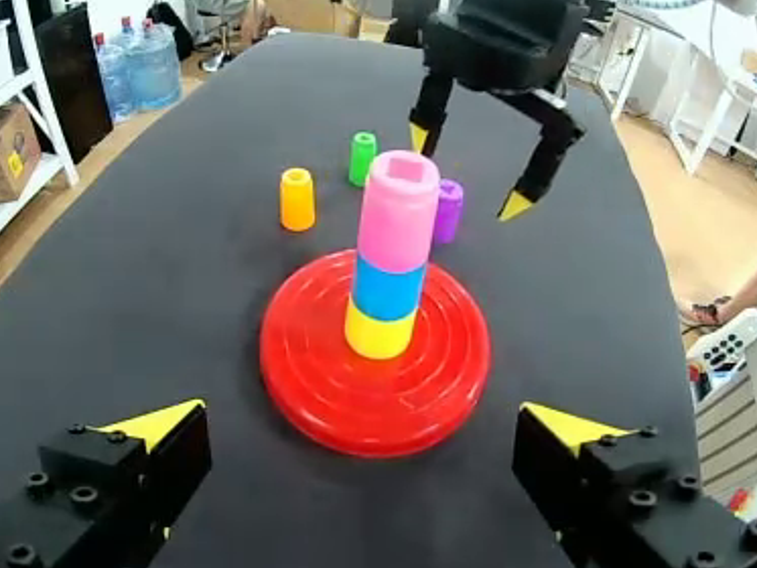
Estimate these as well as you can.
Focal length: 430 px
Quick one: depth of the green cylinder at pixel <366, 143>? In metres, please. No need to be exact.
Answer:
0.42 m
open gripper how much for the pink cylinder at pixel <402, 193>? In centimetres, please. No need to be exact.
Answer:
4 cm
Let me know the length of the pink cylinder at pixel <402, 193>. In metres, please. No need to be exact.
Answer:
0.06 m
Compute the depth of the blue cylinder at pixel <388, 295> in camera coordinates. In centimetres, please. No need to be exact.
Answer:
24 cm
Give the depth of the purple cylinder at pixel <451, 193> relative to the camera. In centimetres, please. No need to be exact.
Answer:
38 cm
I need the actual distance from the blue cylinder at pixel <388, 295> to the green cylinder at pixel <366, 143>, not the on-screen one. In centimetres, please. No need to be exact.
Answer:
23 cm
